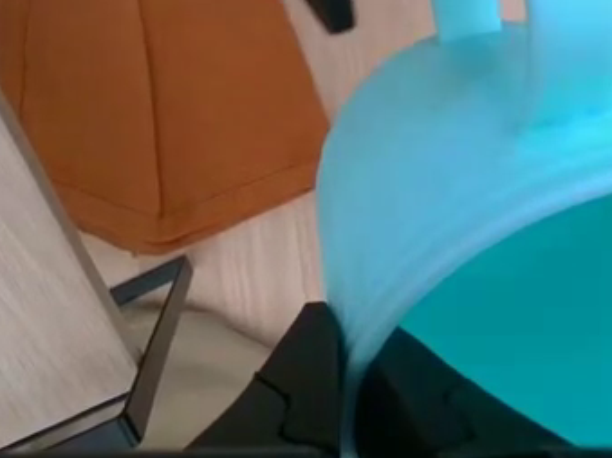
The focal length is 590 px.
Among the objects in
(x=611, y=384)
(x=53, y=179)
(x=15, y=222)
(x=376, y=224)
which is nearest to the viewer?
(x=376, y=224)

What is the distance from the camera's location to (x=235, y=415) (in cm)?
6.5

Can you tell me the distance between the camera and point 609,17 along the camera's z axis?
0.242ft

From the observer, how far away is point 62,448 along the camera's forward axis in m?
0.159

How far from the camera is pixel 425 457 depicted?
6.1 centimetres

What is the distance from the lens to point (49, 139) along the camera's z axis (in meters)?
0.306

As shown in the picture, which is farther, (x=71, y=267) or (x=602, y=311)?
(x=71, y=267)

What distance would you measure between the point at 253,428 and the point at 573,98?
0.059 metres

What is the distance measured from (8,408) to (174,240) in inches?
5.79

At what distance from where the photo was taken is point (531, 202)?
71 millimetres

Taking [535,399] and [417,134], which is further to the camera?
[535,399]

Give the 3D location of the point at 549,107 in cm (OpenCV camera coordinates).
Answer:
(3.3, -1.7, 8.0)

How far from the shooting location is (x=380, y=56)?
0.326 m

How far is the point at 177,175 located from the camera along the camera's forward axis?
12.64 inches

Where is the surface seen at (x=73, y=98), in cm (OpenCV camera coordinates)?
(-12.2, -6.9, 30.3)

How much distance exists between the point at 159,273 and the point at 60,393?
0.144m

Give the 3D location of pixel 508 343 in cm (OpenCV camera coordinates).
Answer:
(4.8, 2.7, 14.0)

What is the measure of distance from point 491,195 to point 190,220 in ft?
0.867

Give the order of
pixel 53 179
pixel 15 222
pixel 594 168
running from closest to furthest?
pixel 594 168, pixel 15 222, pixel 53 179

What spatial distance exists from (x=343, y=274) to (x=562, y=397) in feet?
0.234

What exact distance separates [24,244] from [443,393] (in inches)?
6.06

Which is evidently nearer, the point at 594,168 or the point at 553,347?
the point at 594,168

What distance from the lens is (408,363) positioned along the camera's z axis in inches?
3.14
